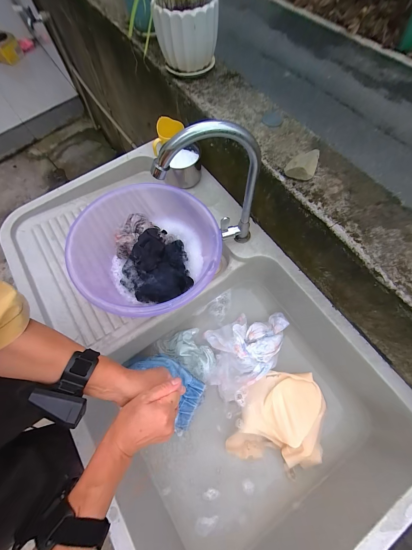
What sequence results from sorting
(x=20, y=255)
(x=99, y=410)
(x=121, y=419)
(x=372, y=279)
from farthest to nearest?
1. (x=20, y=255)
2. (x=99, y=410)
3. (x=372, y=279)
4. (x=121, y=419)

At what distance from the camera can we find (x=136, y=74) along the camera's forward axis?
1.930ft

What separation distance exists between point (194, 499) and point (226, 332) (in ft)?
1.175

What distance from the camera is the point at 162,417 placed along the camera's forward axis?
30.1 cm

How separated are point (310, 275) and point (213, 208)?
0.943 ft

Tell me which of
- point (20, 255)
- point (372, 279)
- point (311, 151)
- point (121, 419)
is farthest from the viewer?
point (20, 255)

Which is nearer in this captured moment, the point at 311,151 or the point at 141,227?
the point at 311,151

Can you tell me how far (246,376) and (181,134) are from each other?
1.758 ft

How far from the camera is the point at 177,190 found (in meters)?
0.521

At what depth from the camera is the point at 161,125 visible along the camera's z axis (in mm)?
592

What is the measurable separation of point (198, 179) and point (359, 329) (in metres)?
0.514

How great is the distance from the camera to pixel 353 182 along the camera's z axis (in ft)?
1.324

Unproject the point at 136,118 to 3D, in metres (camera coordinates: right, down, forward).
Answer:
(-0.266, -0.599, 0.843)

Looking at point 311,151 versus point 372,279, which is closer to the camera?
point 372,279

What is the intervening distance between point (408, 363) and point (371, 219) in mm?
262

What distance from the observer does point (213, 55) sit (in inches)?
18.88

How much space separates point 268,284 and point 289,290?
0.187ft

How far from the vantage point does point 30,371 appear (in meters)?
0.293

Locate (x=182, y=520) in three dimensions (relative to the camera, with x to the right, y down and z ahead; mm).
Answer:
(-48, 512, 459)

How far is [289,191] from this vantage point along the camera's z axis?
404 mm

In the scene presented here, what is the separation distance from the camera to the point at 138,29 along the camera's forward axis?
517 mm

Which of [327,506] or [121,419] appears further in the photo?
[327,506]

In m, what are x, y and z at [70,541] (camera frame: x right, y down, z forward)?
(-0.141, 0.277, 0.229)
